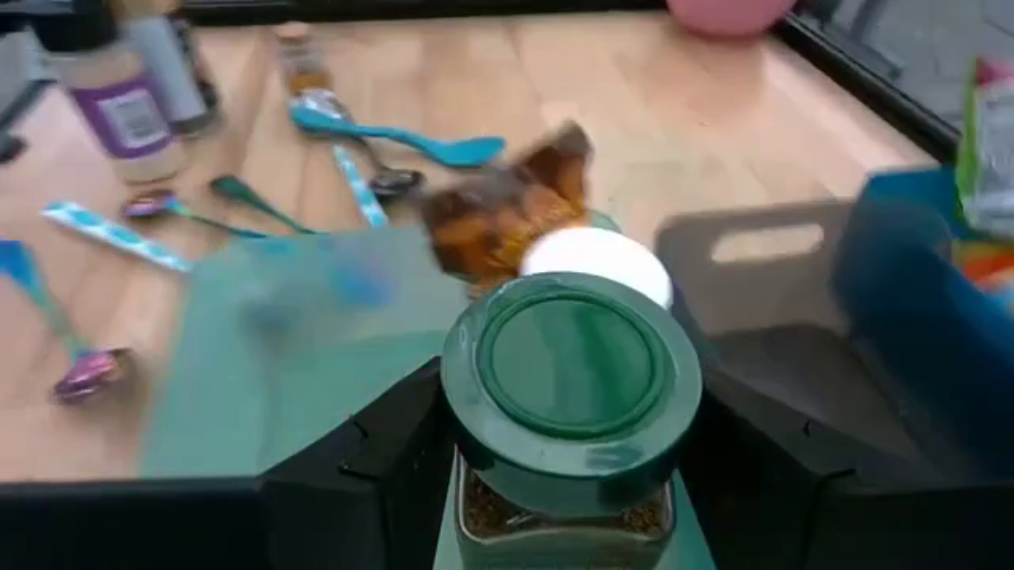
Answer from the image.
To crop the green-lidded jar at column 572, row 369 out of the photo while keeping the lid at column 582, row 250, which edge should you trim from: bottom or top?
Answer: bottom
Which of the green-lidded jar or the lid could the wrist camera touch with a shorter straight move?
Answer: the green-lidded jar
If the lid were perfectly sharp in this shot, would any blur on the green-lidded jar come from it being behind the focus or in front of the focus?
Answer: in front of the focus
